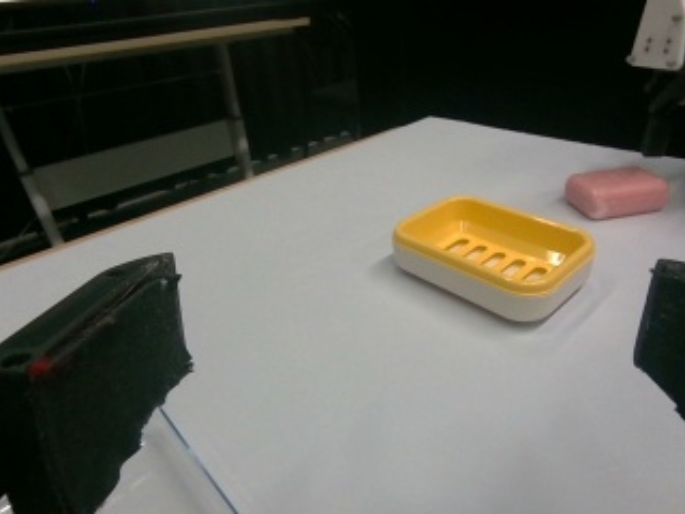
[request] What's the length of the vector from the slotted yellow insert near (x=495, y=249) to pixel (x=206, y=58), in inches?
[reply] 76.1 in
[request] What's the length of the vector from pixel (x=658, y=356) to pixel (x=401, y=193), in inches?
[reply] 17.1 in
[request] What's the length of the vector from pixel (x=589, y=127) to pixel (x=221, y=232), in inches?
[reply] 25.3 in
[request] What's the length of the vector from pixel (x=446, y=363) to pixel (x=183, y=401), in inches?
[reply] 6.2 in
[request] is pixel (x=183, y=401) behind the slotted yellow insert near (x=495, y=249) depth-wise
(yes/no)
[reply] No
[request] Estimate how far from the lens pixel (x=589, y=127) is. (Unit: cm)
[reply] 76.2 cm
